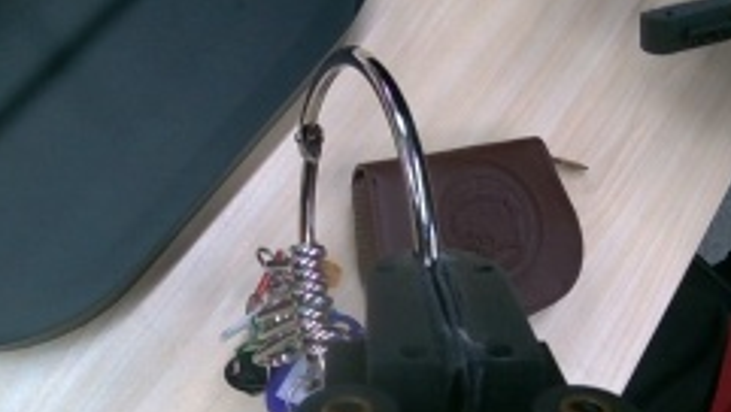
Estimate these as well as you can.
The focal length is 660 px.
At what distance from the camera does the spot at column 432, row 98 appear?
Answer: The z-distance from the camera to the spot at column 432, row 98 is 0.348 m.
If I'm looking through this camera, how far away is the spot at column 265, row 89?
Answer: The distance from the camera to the spot at column 265, row 89 is 0.322 m.
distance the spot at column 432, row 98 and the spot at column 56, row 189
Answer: A string stretched from the spot at column 432, row 98 to the spot at column 56, row 189 would measure 0.186 m.
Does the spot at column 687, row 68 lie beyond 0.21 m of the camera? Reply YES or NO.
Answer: YES
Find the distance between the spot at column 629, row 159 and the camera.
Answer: As far as I can tell, the spot at column 629, row 159 is 0.373 m from the camera.
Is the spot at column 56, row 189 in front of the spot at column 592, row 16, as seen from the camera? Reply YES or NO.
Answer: YES
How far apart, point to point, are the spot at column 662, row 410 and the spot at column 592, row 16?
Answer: In the real scene, the spot at column 662, row 410 and the spot at column 592, row 16 are separated by 0.238 m, point to point.
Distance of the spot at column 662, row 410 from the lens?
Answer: Looking through the camera, the spot at column 662, row 410 is about 0.386 m away.
